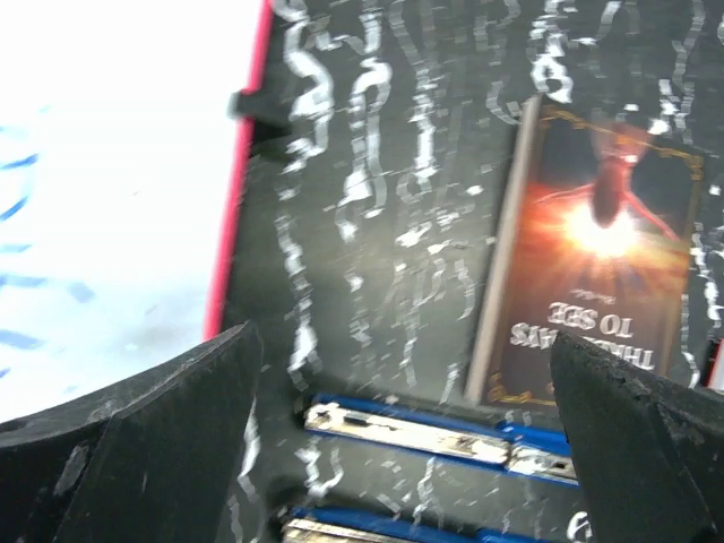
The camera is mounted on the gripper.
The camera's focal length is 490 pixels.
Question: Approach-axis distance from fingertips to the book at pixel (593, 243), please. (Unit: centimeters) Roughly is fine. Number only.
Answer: 15

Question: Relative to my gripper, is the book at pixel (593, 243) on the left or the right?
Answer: right

